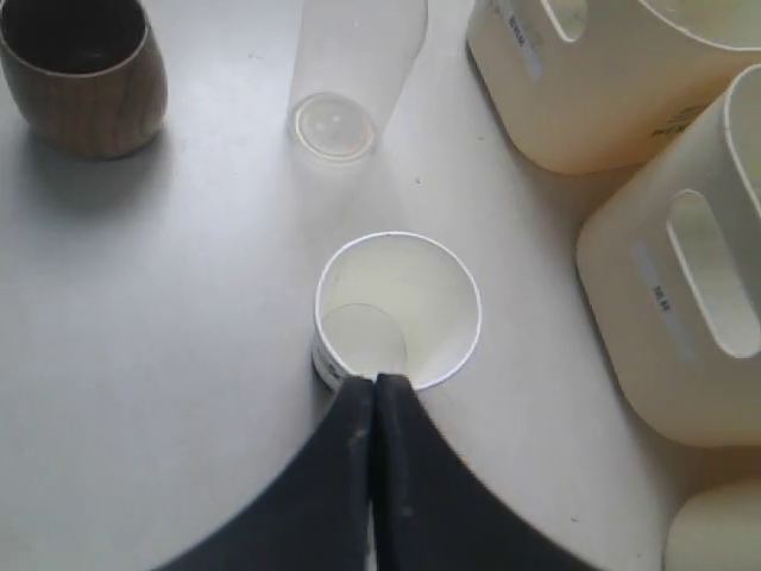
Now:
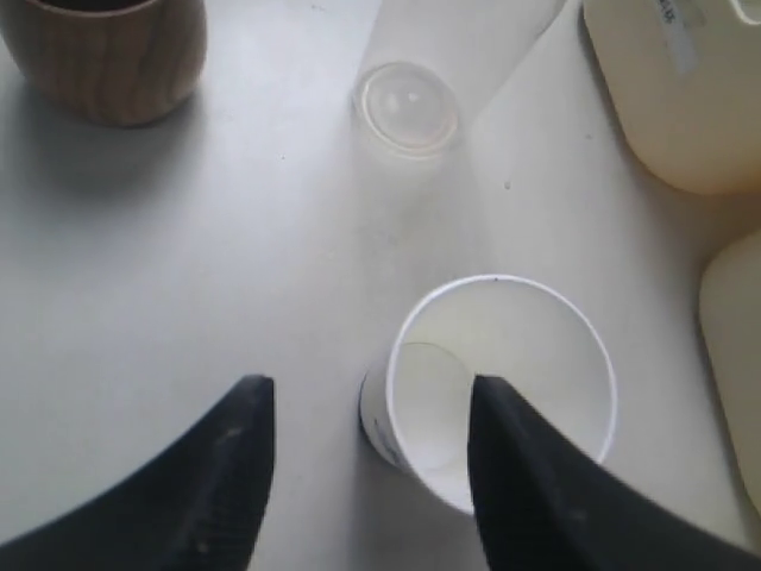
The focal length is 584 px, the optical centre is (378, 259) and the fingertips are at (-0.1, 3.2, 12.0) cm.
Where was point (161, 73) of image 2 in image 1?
[135, 114]
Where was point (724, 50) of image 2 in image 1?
[557, 62]
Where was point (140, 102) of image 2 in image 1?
[120, 139]
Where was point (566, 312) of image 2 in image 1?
[441, 254]
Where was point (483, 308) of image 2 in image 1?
[388, 262]
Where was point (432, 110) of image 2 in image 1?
[352, 126]
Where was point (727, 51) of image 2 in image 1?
[559, 63]
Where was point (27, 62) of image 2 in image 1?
[33, 113]
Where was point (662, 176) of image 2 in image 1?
[540, 163]
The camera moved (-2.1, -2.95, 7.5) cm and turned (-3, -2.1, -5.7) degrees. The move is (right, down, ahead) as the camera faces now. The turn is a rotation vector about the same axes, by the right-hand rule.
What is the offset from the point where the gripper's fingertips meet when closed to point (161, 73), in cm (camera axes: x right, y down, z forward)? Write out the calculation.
In image 1: (135, 114)
Lens distortion: small, but the point shifts too little to triangulate reliably
Depth by eye ≈ 22.4 cm
Right of the camera = (x - centre x) * depth / focal length = (161 - 378) * 22.4 / 584 = -8.3 cm
Down from the camera = (y - centre y) * depth / focal length = (73 - 259) * 22.4 / 584 = -7.1 cm
Offset = (right, down, depth) - fingertips = (-8.3, -7.1, 22.4) - (-0.1, 3.2, 12.0) = (-8.2, -10.3, 10.4) cm
Between the fingers? no
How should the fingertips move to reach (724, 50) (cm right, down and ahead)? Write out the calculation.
In image 1: (557, 62)
Lens distortion: small
Without the rotation = (557, 62) rotated by (3, 2.1, 5.7) degrees = (605, 45)
Shift in x = 605 - 724 = -119 px
Pixels from centre = 605 - 378 = 227 px
Depth = (focal length * move right - pixels from centre * move ahead) / shift = (584 * (-2.1) - 227 * 7.5) / (-119) = (-1226.4 - 1702.5) / (-119) = -2928.9 / (-119) = 24.6 cm
Right of the camera ≈ 14.4 cm
Down from the camera ≈ -8.7 cm
Offset = (right, down, depth) - fingertips = (14.4, -8.7, 24.6) - (-0.1, 3.2, 12.0) = (14.5, -11.9, 12.6) cm
Between the fingers? no
